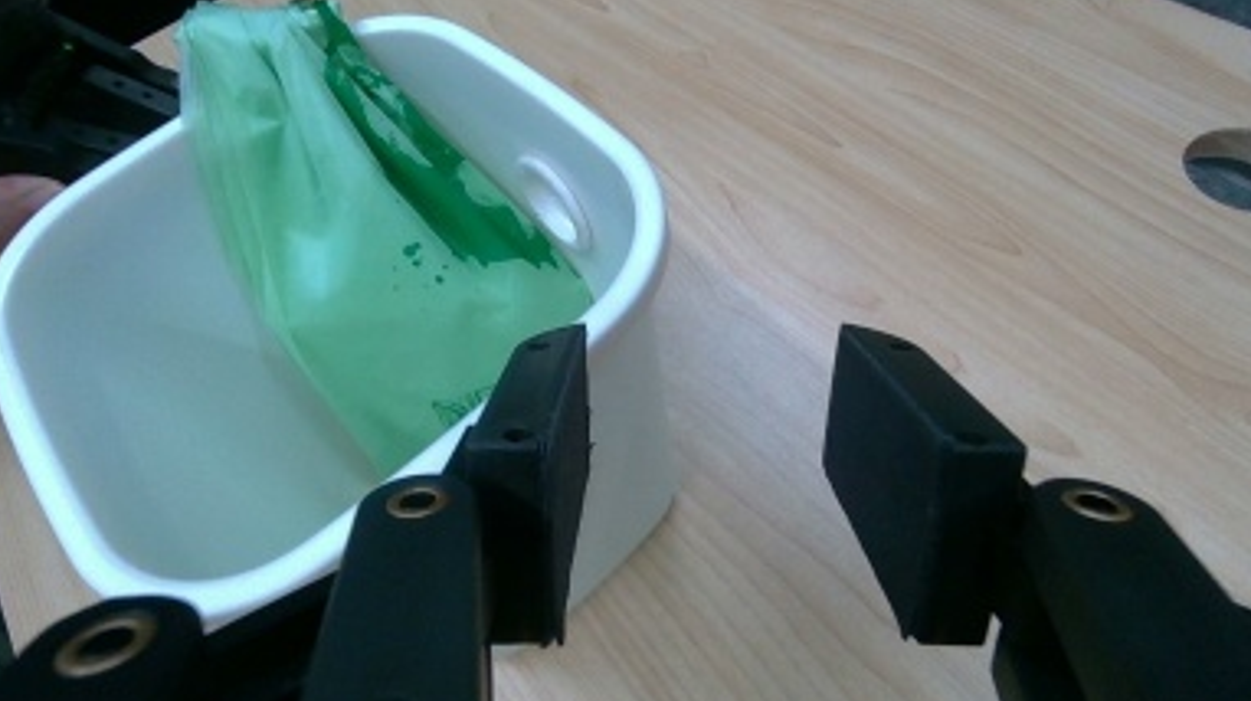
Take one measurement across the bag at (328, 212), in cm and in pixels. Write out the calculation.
True span ~ 6.3 cm
Endpoints: (242, 284), (433, 125)
Apparent span = sqrt((433 - 242)**2 + (284 - 125)**2) = 249 px
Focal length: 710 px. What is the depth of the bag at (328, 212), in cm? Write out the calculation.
Distance = focal length * true span / apparent span = 710 * 6.3 / 249 = 18.0 cm
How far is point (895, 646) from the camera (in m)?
0.235
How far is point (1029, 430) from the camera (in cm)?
26.5
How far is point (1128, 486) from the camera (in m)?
0.251
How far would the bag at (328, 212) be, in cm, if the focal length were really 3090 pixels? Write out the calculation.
Distance = focal length * true span / apparent span = 3090 * 6.3 / 249 = 78.2 cm
